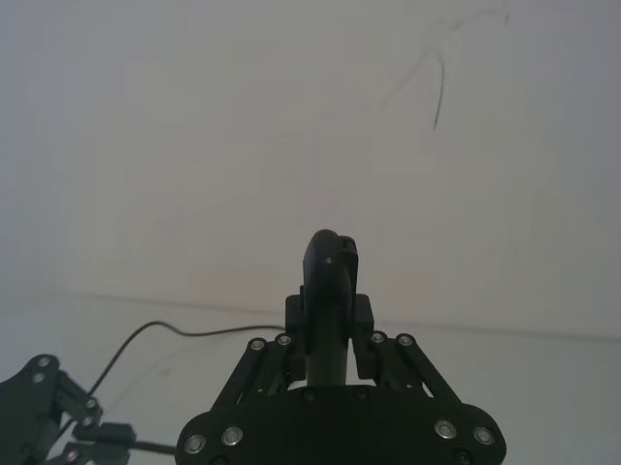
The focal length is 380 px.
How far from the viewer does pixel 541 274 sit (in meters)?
0.577

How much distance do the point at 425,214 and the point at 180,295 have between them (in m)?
0.461

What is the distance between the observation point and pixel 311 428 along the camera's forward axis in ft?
0.331

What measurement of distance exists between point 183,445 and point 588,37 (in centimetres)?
59.8

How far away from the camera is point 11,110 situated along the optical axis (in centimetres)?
63.5

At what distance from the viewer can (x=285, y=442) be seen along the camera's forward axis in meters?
0.096

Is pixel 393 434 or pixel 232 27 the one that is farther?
pixel 232 27

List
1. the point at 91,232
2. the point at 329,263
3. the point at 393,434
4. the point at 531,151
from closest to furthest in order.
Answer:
the point at 393,434, the point at 329,263, the point at 531,151, the point at 91,232

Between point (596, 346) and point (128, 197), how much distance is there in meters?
0.795

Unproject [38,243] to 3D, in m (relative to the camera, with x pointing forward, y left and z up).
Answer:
(0.728, 0.529, -0.022)

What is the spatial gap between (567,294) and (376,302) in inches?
11.44

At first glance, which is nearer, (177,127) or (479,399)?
(479,399)

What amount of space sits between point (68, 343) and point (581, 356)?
2.572 feet

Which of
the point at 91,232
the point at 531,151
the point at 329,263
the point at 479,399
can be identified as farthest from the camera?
the point at 91,232

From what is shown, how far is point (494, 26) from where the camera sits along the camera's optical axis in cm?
47.5

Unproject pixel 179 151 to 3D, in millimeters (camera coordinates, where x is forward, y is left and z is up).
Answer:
(610, 214, 130)

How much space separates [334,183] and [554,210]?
320 mm

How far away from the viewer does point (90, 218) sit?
68.5 cm

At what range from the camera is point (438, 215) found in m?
0.575

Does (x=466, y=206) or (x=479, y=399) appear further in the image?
(x=466, y=206)

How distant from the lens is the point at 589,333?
1.950ft

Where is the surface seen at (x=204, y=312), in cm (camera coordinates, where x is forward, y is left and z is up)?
(67.6, 19.2, -14.2)

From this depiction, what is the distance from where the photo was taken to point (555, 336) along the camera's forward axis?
1.985ft
